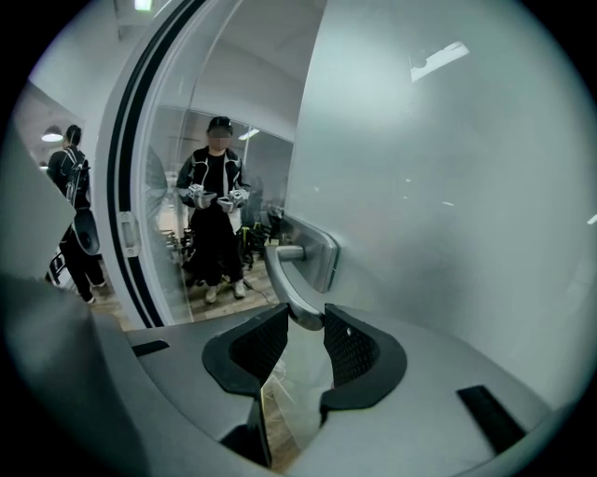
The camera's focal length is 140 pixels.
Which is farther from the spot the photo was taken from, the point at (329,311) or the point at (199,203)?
Of the point at (329,311) and the point at (199,203), the one sitting further away is the point at (199,203).
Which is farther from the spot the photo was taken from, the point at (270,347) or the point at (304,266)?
Of the point at (270,347) and the point at (304,266), the one sitting further away is the point at (304,266).
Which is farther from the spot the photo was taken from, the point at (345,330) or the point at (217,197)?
Of the point at (345,330) and the point at (217,197), the one sitting further away is the point at (217,197).
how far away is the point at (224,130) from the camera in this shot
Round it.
From where the picture was taken, the point at (224,130) is about 80 centimeters away.
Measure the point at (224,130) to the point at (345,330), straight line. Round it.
The point at (224,130) and the point at (345,330) sit about 123 centimeters from each other.
